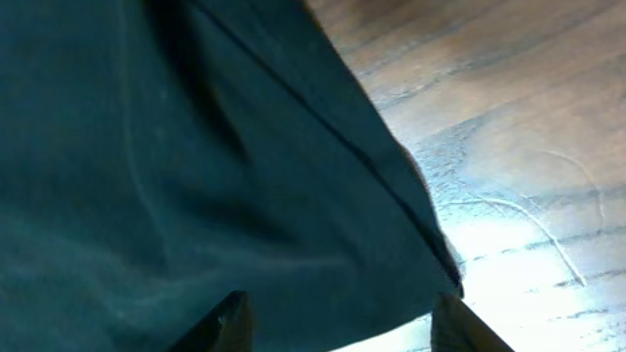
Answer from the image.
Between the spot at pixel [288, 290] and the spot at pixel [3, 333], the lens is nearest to the spot at pixel [288, 290].
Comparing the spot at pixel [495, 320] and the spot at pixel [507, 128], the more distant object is the spot at pixel [495, 320].
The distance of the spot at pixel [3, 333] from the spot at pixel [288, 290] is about 16.8 centimetres.
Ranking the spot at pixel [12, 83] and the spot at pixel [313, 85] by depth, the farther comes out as the spot at pixel [12, 83].
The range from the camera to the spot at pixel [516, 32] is 13.6 centimetres.
